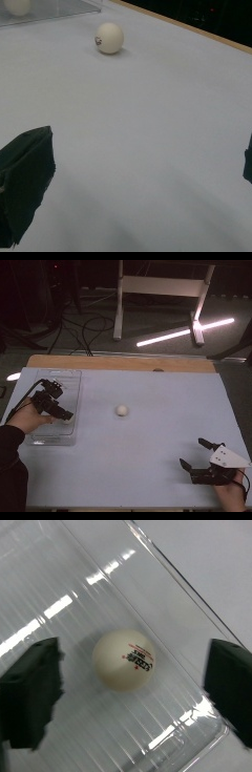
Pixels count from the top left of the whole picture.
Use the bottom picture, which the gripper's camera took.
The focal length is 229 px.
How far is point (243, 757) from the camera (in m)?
0.167
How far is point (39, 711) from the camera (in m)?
0.078
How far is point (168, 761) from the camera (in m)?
0.165
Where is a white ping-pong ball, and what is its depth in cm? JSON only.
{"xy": [124, 660], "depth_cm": 12.6}
